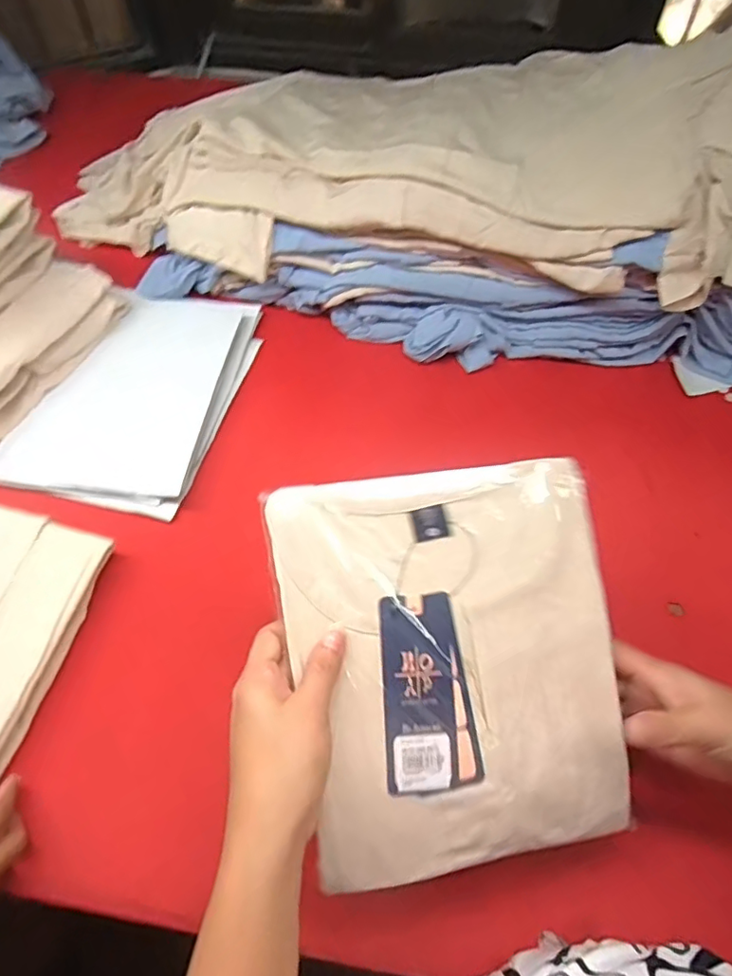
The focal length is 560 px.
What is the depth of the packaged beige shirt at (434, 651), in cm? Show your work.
Edge pixels: (422, 472), (481, 864)
Real size ≈ 25.4 cm
Size in pixels = sqrt((481 - 422)^2 + (864 - 472)^2) = 396 px
Distance from the camera = focal length * real size / size in pixels = 560 * 25.4 / 396 = 35.9 cm
